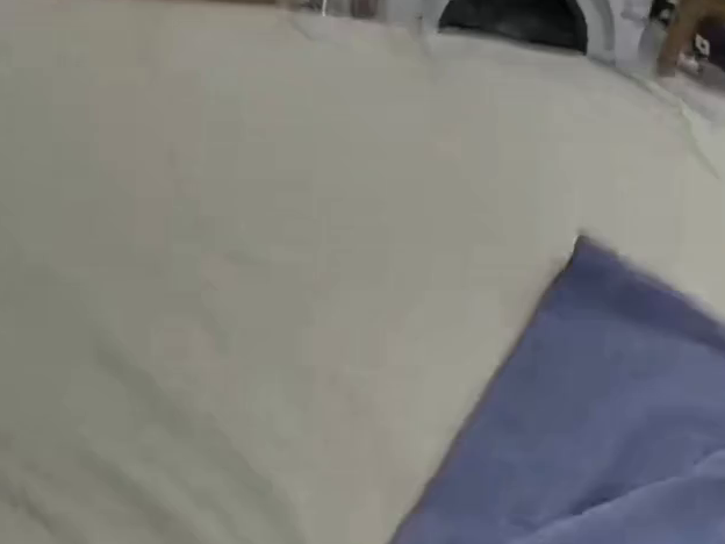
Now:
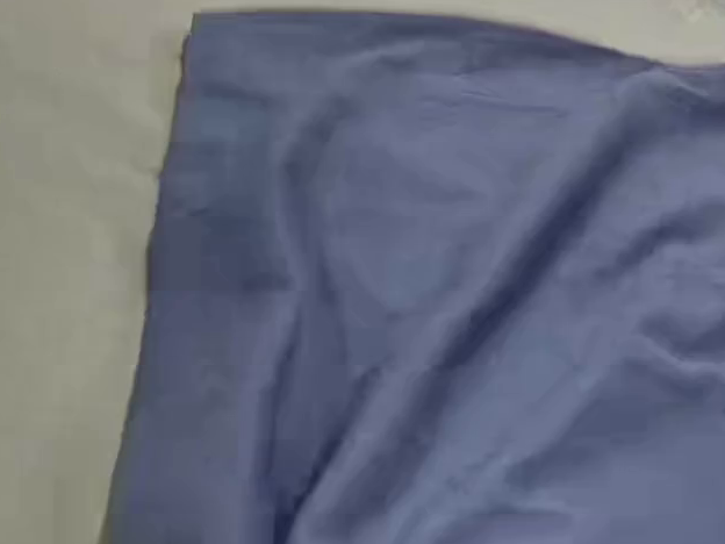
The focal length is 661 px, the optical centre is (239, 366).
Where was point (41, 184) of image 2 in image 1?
[44, 468]
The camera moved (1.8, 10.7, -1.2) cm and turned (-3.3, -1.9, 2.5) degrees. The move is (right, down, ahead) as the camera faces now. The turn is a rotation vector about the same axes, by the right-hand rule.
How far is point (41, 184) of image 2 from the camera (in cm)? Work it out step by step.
In image 1: (44, 468)
Lens distortion: too large to triangulate
Estimated depth ≈ 26.9 cm
